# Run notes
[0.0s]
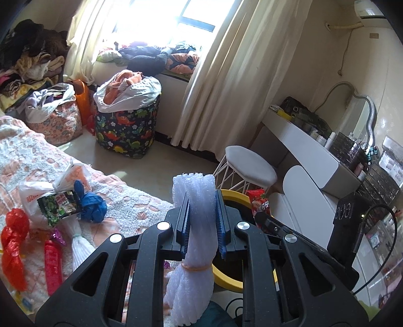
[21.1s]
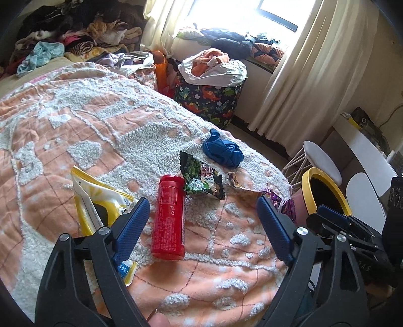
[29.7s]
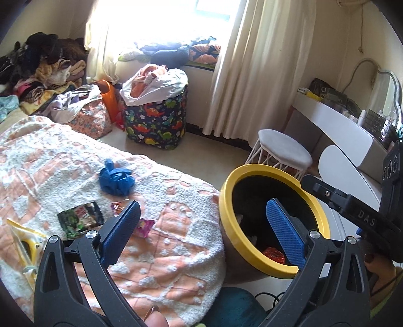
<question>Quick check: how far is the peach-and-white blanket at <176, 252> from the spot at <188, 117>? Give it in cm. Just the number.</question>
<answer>131.2</answer>
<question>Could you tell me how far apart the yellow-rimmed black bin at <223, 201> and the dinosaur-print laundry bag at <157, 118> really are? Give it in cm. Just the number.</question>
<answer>90.8</answer>
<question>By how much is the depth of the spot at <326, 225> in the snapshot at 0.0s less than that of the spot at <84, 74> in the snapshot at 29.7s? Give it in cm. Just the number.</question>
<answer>69.9</answer>
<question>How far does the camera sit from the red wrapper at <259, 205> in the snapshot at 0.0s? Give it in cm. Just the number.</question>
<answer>20.5</answer>
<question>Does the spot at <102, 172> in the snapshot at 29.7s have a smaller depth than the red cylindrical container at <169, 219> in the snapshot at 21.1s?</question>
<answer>no</answer>
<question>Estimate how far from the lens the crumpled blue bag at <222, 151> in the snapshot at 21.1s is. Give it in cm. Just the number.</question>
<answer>25.4</answer>
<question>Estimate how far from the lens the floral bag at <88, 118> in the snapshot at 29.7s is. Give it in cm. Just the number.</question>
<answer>95.6</answer>
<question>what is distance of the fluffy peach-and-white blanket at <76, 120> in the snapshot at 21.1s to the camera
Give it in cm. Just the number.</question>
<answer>20.0</answer>
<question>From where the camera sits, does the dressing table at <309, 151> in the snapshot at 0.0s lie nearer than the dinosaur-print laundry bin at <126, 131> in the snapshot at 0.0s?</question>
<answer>yes</answer>
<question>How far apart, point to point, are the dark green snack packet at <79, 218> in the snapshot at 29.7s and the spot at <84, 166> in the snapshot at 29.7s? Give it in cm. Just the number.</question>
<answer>12.4</answer>
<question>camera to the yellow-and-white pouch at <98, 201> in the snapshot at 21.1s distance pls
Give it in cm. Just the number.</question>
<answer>11.7</answer>
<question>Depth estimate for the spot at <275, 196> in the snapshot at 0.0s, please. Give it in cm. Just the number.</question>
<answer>77.5</answer>
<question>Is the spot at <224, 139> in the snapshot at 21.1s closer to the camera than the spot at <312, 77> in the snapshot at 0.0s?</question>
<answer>yes</answer>
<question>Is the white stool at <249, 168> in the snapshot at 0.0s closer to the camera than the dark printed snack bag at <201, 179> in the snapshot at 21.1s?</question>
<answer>no</answer>
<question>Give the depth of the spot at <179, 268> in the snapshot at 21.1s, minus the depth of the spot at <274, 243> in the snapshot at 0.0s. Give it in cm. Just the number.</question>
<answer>5.8</answer>
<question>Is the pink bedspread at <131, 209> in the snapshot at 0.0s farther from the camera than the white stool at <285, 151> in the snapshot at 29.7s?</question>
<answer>no</answer>
